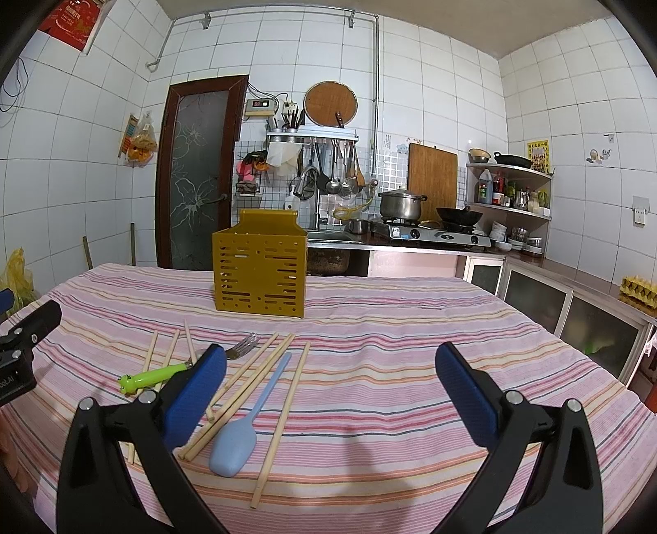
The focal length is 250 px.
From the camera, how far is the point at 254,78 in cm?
135.4

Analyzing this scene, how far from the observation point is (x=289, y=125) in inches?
56.59

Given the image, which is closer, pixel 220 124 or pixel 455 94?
pixel 220 124

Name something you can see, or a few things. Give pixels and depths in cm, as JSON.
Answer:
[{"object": "blue spoon", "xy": [242, 427], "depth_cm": 16.4}, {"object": "counter", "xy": [411, 329], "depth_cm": 36.1}, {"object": "gold holder", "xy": [259, 274], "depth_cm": 38.1}, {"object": "chopsticks", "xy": [283, 419], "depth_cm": 18.8}]

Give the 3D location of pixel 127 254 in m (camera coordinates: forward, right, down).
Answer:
(1.457, -1.519, -0.114)

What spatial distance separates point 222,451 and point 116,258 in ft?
6.126

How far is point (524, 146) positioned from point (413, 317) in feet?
7.238

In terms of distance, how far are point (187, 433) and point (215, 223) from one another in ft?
5.767

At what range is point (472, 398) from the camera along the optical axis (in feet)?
0.227

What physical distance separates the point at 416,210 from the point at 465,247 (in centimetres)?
36.2

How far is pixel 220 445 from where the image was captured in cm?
14.0

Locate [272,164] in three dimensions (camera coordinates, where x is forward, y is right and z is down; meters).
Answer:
(1.384, -0.337, -0.620)

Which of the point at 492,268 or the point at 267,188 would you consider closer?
the point at 492,268

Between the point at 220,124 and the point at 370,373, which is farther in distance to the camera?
the point at 220,124

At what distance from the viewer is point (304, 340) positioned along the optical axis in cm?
32.1

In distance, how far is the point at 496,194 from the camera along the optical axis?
1569mm

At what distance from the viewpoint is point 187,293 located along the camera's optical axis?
42.8 cm

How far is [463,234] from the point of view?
1313mm
